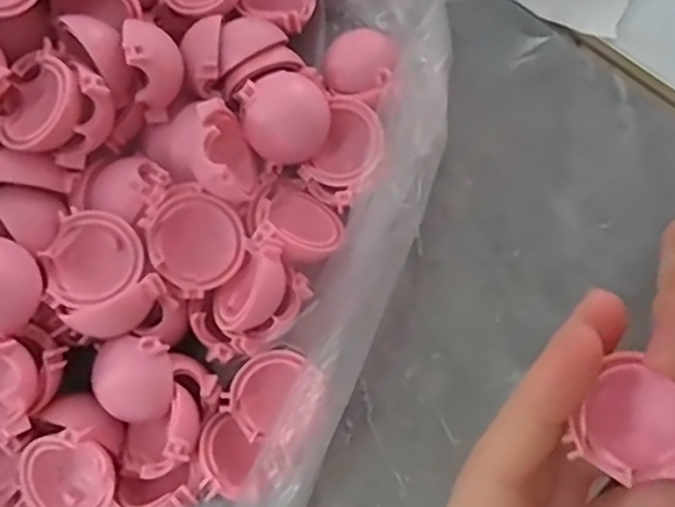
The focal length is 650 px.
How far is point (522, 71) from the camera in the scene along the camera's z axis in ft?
0.792

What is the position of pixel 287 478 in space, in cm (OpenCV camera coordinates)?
(-1.4, 6.4, 18.7)

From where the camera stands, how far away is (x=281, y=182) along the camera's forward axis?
22.3 cm

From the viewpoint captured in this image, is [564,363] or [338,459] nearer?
[564,363]

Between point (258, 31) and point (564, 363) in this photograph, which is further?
point (258, 31)

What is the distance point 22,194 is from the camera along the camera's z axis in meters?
0.202

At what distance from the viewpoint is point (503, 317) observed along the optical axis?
0.225 m

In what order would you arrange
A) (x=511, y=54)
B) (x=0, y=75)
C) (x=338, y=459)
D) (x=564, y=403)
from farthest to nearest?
(x=511, y=54)
(x=338, y=459)
(x=0, y=75)
(x=564, y=403)

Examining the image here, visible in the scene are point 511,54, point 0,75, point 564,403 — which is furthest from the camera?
point 511,54

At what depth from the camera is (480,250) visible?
0.230 m

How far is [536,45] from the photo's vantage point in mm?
244

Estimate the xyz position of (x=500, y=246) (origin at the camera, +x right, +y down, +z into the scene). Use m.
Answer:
(0.058, -0.002, 0.230)

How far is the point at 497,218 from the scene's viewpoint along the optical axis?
23.2 centimetres

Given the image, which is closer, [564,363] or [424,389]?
[564,363]

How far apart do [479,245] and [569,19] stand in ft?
0.311

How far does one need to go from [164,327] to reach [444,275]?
0.097 m

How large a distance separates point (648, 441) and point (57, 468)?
171 mm

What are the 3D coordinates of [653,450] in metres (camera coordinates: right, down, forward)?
(0.076, 0.047, 0.154)

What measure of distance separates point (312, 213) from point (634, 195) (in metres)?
0.116

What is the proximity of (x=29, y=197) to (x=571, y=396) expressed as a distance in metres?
0.166

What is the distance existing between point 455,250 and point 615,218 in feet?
0.192

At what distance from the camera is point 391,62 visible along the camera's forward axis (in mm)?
225

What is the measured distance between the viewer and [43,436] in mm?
193
